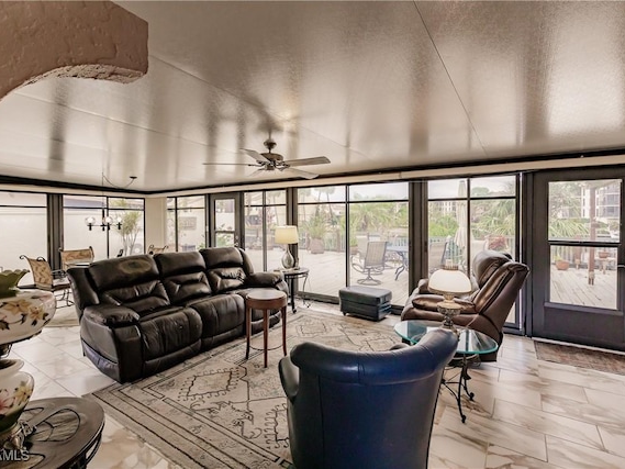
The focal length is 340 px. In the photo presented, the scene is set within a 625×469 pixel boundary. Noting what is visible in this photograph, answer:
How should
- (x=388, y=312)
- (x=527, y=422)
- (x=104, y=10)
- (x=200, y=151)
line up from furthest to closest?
(x=388, y=312)
(x=200, y=151)
(x=527, y=422)
(x=104, y=10)

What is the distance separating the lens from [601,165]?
13.7 feet

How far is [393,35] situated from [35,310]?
6.34 ft

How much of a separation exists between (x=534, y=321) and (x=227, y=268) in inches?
170

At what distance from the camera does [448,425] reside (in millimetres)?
2699

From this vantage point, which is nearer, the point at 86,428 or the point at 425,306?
the point at 86,428

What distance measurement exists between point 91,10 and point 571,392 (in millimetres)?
4284

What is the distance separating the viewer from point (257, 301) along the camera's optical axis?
371 cm

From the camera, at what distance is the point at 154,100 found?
8.21 ft

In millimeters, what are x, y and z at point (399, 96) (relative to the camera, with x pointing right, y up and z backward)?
(613, 981, -2454)

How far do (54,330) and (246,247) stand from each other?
3.76 meters

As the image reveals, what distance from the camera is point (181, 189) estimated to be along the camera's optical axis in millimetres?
8548

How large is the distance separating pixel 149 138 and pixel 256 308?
6.98 ft

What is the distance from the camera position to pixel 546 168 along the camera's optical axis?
450cm

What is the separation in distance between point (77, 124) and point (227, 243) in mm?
5087

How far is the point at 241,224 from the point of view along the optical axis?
7674mm

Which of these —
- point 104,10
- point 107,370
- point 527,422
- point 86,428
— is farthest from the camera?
point 107,370

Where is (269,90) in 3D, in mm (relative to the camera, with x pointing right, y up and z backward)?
(-294, 978, -2334)

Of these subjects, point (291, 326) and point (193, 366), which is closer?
point (193, 366)

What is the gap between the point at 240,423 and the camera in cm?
265

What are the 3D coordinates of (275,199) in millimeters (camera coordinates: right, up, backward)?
(-787, 733, -7176)

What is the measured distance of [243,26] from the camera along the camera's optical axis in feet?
5.25

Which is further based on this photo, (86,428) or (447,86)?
(447,86)
